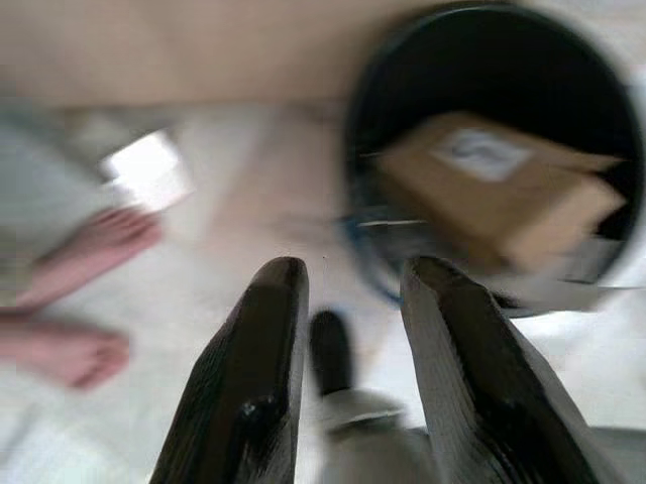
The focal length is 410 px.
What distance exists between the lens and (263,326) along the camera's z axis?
0.07m

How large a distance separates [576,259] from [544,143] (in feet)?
0.43

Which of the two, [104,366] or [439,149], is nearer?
[439,149]

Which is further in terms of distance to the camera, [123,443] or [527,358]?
[123,443]

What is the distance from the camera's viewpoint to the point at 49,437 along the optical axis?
0.60m

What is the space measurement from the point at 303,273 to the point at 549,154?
414 millimetres

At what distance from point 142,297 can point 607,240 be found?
602 mm

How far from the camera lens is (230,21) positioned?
0.40 meters

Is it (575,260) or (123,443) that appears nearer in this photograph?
(575,260)

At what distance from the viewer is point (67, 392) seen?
607 millimetres

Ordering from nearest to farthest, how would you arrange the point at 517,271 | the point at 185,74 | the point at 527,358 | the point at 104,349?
the point at 527,358 → the point at 517,271 → the point at 185,74 → the point at 104,349

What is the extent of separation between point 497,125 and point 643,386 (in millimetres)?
499

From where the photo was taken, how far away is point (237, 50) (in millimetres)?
445

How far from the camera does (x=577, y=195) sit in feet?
1.20

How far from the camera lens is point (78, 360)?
1.910 feet

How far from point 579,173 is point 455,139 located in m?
0.15

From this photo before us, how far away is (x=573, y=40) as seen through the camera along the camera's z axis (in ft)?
1.29

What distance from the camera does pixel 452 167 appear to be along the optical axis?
0.47 metres

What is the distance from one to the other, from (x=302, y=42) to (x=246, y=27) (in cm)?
6.2

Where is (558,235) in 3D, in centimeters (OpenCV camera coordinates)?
(21.1, -0.4, 36.3)

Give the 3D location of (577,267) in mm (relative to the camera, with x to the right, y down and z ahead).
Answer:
(235, 26, 375)

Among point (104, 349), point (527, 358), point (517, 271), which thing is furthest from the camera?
point (104, 349)

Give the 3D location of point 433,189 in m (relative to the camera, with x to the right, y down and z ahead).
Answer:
(0.124, -0.057, 0.461)
